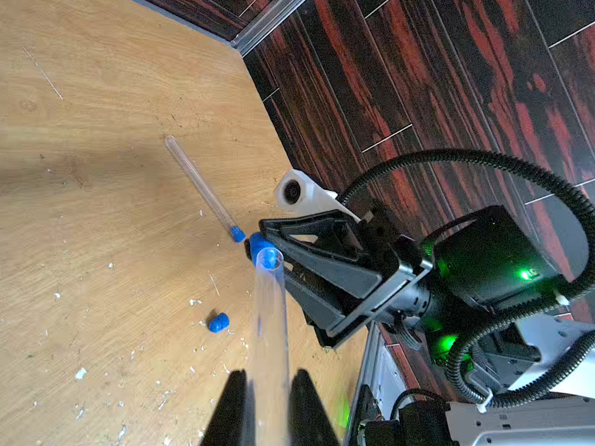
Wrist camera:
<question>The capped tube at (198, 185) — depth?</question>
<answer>Roughly 373 millimeters.</answer>
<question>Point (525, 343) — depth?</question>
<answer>Roughly 254 millimeters.</answer>
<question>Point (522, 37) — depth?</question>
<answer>Roughly 554 millimeters.</answer>
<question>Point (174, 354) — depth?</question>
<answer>Roughly 263 millimeters.</answer>
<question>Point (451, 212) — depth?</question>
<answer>Roughly 649 millimeters.</answer>
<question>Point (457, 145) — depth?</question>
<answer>Roughly 618 millimeters.</answer>
